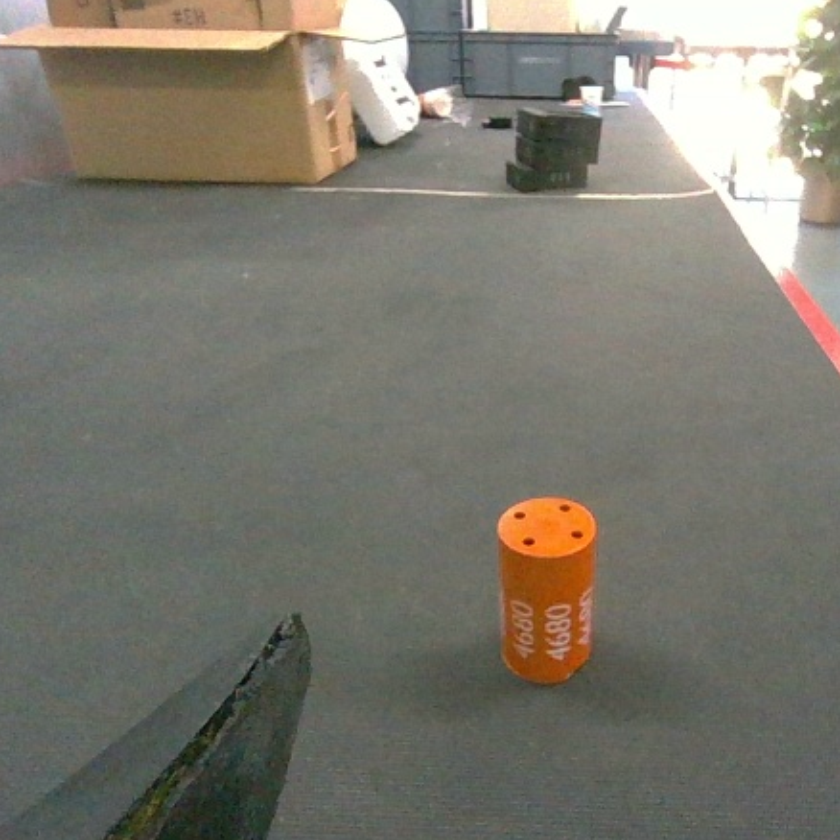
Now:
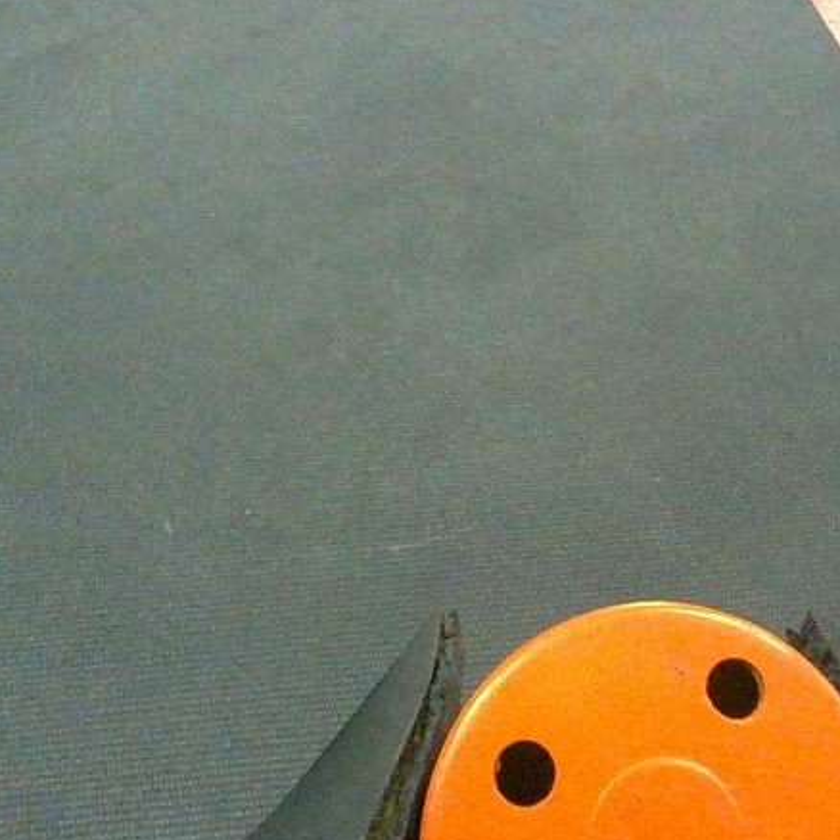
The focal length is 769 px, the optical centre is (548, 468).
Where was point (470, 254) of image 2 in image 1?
[574, 481]
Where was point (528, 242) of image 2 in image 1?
[614, 478]
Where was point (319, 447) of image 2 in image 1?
[463, 577]
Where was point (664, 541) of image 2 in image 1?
[695, 653]
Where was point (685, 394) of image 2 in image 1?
[717, 571]
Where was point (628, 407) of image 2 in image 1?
[676, 575]
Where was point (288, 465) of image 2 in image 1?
[442, 584]
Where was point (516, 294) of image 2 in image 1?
[604, 506]
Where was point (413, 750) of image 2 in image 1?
on the gripper
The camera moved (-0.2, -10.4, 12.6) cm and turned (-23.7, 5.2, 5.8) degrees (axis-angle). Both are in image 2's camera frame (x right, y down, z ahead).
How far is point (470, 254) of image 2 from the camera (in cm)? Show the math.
Same point in image 1: (574, 481)
Lens distortion: small
With the camera's turn undone = (574, 481) rotated by (23.7, -5.2, -5.8) degrees = (486, 147)
Shift in y = 147 − 254 = -107 px
Pixels from centre = 147 − 468 = -321 px
Depth = (focal length × move down − pixels from centre × move ahead) / shift = (769 × (-10.4) − (-321) × 12.6) / (-107) = (-7997.6 − (-4044.6)) / (-107) = -3953 / (-107) = 36.9 cm
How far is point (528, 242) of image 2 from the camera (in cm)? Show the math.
Same point in image 1: (614, 478)
Lens distortion: small
With the camera's turn undone = (614, 478) rotated by (23.7, -5.2, -5.8) degrees = (529, 139)
Shift in y = 139 − 242 = -103 px
Pixels from centre = 139 − 468 = -329 px
Depth = (focal length × move down − pixels from centre × move ahead) / shift = (769 × (-10.4) − (-329) × 12.6) / (-103) = (-7997.6 − (-4145.4)) / (-103) = -3852.2 / (-103) = 37.4 cm
